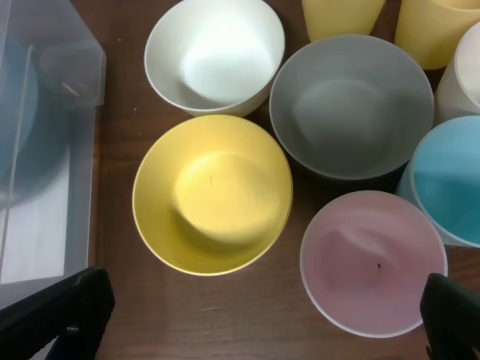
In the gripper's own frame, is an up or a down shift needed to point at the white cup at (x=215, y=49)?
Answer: up
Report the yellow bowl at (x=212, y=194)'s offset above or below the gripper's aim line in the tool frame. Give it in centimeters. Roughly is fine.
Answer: 6 cm down
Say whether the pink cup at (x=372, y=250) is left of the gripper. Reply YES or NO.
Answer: NO
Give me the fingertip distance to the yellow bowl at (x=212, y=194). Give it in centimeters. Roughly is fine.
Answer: 19 cm
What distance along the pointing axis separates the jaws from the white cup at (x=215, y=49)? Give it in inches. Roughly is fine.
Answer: 11 in
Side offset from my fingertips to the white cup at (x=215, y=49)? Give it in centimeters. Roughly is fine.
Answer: 5 cm left
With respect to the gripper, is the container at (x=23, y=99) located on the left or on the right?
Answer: left
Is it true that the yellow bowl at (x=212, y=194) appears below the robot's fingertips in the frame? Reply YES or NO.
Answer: NO
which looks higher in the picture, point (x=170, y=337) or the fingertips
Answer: the fingertips
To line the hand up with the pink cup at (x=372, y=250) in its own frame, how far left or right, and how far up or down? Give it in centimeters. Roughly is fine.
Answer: 8 cm right, 8 cm down
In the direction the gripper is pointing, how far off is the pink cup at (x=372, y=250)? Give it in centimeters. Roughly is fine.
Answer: 13 cm
